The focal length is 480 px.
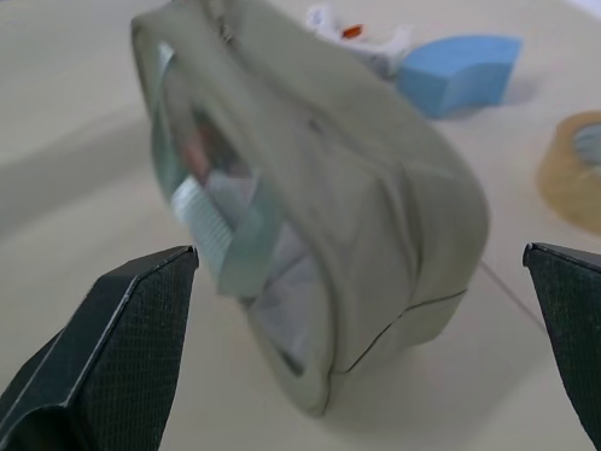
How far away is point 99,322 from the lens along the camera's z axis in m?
0.067

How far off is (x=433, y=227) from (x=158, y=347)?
13.1 centimetres

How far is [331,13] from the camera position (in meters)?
0.532

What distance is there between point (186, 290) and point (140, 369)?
28 mm

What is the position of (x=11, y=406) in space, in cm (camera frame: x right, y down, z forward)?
(-3.5, 2.2, 5.8)

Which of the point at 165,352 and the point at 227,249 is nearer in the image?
the point at 165,352

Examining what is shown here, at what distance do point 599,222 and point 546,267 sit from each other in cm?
31.0

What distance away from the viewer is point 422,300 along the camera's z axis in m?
0.210

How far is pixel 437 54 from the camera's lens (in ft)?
1.407

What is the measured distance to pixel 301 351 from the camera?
0.229 m

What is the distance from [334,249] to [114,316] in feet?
0.348

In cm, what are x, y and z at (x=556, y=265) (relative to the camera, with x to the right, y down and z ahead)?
(4.9, 0.8, 8.9)

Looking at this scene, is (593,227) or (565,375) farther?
(593,227)

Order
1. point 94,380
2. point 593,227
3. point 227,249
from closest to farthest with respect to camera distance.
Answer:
1. point 94,380
2. point 227,249
3. point 593,227

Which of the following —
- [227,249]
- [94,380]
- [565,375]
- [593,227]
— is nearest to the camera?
[94,380]

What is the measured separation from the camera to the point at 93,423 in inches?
2.35

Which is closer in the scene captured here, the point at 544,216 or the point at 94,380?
the point at 94,380

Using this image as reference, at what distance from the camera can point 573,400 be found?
0.266 feet

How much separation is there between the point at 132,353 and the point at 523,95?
480 mm

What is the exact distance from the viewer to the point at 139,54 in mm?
284

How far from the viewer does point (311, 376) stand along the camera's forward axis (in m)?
0.229

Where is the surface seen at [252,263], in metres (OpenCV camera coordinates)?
(-0.021, 0.017, 0.218)

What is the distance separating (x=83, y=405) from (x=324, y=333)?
144 millimetres
